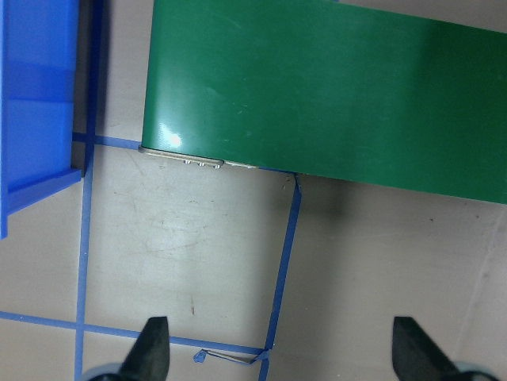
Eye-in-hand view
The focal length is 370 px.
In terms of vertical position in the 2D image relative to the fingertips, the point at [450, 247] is further up.
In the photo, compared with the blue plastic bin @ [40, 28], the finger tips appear lower.
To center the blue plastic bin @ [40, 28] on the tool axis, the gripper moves 7.8 in to the left and 7.1 in up.
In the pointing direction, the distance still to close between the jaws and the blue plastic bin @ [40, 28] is 6.7 in.
